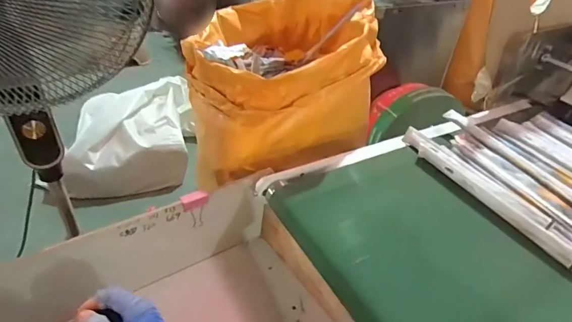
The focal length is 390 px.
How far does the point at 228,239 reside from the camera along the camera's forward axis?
0.683m

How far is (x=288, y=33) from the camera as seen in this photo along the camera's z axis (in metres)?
1.010

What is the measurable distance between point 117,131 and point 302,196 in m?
1.113

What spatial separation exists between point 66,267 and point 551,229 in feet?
2.152

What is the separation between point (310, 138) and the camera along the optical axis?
75.5 centimetres

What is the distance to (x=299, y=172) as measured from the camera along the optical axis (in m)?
0.638

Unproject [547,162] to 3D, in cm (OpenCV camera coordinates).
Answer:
(44.6, 0.2, 66.6)

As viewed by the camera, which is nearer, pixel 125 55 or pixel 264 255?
pixel 125 55

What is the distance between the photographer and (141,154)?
1.431 metres

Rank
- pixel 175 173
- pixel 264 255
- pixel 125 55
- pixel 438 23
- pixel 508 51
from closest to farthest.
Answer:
1. pixel 125 55
2. pixel 264 255
3. pixel 508 51
4. pixel 175 173
5. pixel 438 23

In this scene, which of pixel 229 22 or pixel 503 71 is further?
pixel 229 22

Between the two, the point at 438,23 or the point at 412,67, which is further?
the point at 412,67

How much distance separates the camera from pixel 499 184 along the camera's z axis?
60.9cm

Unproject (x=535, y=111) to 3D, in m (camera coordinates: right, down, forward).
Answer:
(0.535, -0.105, 0.835)

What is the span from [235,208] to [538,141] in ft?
1.897

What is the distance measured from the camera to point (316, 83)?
627 mm

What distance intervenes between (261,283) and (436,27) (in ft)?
5.894

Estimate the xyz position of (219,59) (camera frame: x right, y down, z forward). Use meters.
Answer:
(-0.116, -0.176, 0.675)

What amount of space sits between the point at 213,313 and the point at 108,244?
9.98 inches

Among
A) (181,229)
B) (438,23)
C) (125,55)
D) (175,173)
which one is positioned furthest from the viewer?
(438,23)

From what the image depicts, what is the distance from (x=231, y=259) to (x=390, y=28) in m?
1.705

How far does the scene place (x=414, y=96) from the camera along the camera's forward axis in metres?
1.394

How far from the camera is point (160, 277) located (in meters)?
0.624
